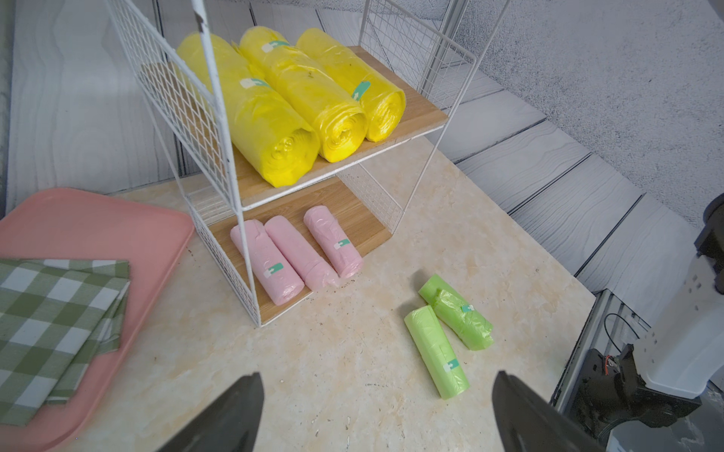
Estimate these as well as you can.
Input: A laser rangefinder at the camera fires one pulse that strikes both the green roll at pixel column 421, row 321 and the floor yellow roll at pixel column 380, row 98. Does the reflection off the green roll at pixel column 421, row 321 come back earlier?
(1) yes
(2) no
Output: (2) no
Input: Of the two upright gridlines in a rule-of-thirds overlay, which one, left or right, is closer to the pink tray at pixel column 129, row 237?
(1) left
(2) right
Output: (1) left
